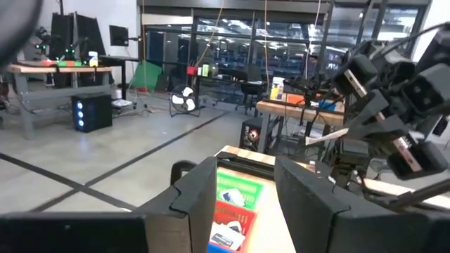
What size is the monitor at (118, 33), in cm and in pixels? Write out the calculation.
Physical size ≈ 31.2 cm
Edge pixels: (118, 26), (118, 46)
Size in pixels = 46 − 26 = 20 px
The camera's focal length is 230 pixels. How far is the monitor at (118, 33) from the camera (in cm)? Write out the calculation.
Distance from the camera = focal length × physical size ÷ size in pixels = 230 × 31.2 ÷ 20 = 358.8 cm
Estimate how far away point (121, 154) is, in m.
2.63
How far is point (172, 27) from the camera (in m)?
5.08
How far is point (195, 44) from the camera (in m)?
5.00
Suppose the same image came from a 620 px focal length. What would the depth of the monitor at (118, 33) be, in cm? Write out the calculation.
Distance from the camera = focal length × physical size ÷ size in pixels = 620 × 31.2 ÷ 20 = 967.2 cm
